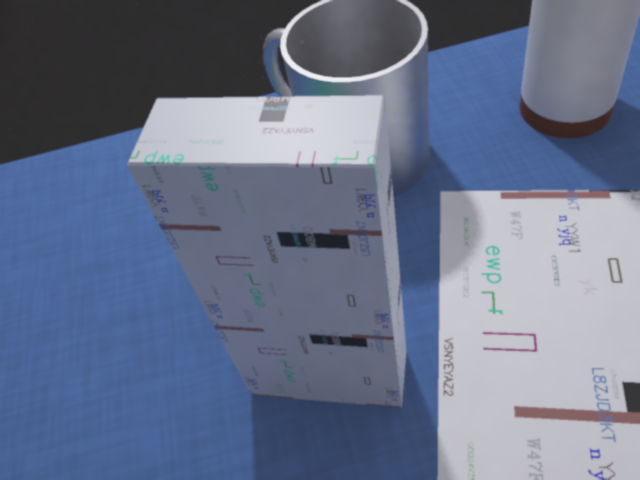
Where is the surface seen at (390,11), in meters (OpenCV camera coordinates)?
(0.045, -0.147, 0.413)

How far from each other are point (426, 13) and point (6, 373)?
1.704 metres

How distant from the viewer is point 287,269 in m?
0.257

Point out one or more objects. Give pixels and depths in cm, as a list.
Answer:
- mug (360, 52): 44.6 cm

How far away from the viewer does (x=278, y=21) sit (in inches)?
76.28

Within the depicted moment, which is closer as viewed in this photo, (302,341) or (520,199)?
(302,341)

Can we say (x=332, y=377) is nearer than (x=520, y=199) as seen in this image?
Yes

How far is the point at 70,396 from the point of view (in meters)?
0.383

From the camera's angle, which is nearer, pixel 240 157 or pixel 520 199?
pixel 240 157

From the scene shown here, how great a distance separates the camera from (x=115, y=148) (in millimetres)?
516

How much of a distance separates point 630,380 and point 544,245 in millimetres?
96

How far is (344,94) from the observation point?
0.369 meters

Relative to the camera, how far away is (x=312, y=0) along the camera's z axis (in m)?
1.980

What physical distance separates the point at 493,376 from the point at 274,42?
0.834ft

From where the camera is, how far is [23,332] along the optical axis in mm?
417

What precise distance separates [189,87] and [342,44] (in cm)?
144.4

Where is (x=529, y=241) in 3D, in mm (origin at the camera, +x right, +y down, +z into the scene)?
(131, 1, 403)

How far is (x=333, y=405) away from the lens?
356mm
